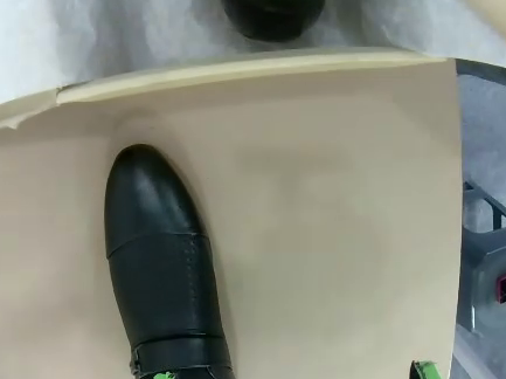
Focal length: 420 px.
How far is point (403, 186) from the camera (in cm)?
34.9
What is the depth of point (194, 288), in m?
0.304
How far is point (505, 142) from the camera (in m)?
1.232
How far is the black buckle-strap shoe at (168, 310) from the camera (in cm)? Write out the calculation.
Actual size ≈ 7.6 cm
Endpoints: (122, 319), (218, 301)
Apparent size = √((218 − 122)² + (319 − 301)²) = 98 px
Distance = focal length × actual size / apparent size = 420 × 7.6 / 98 = 32.6 cm
